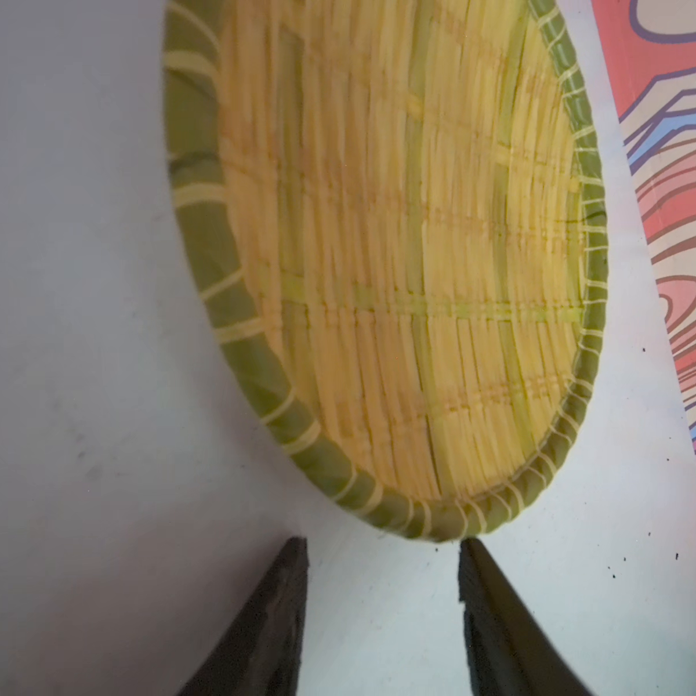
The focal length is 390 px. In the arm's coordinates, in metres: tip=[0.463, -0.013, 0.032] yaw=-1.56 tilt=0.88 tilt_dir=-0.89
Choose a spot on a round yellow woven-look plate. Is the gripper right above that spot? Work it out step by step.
Round yellow woven-look plate: pixel (394, 241)
Going straight down, the gripper lands at: (343, 541)
Gap right in the picture ~ 0.010 m
Gap up in the picture ~ 0.077 m
Picture right, in the arm's axes = (cos(yaw), sin(yaw)) = (cos(-1.56), sin(-1.56)) = (0.011, -1.000)
Picture up, in the arm's axes = (-sin(yaw), cos(yaw)) = (1.000, 0.011)
Move = gap right * picture right + gap up * picture up = 0.010 * (0.011, -1.000) + 0.077 * (1.000, 0.011) = (0.077, -0.009) m
Target = tip + move = (0.463, -0.013) + (0.077, -0.009) = (0.540, -0.022) m
Length of the move = sqrt(0.077**2 + (-0.009)**2) = 0.078 m
Lined up (within 0.02 m)? 0.078 >= 0.02, so no
